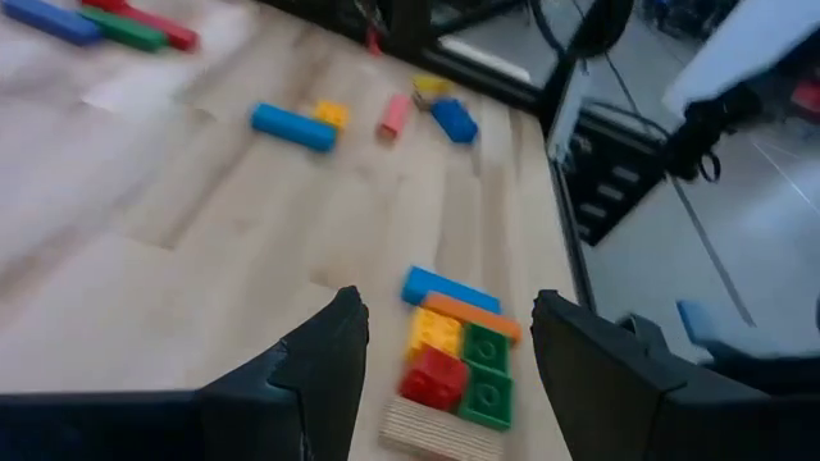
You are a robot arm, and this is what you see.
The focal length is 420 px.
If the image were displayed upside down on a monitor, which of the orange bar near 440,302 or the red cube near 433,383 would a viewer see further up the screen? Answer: the red cube
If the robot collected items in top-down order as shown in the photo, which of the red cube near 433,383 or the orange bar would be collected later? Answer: the red cube
